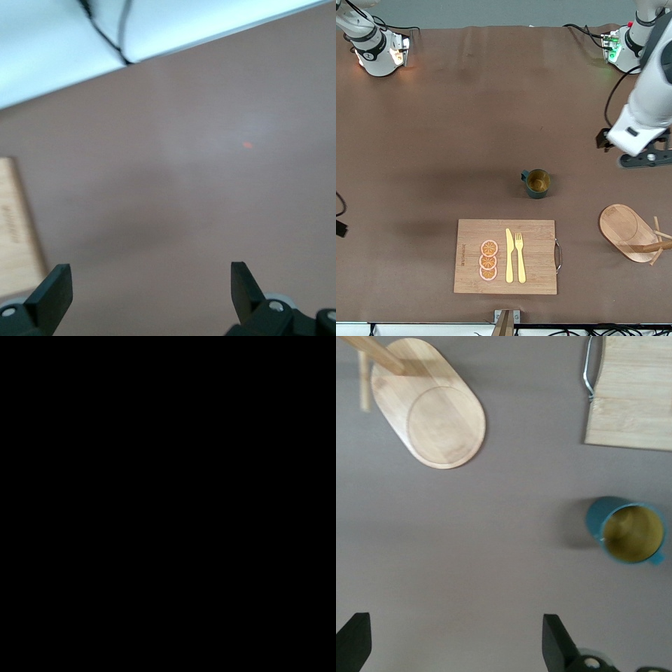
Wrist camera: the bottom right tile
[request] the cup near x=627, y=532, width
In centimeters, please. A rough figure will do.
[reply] 11 centimeters
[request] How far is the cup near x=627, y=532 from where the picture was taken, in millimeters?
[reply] 463 millimeters
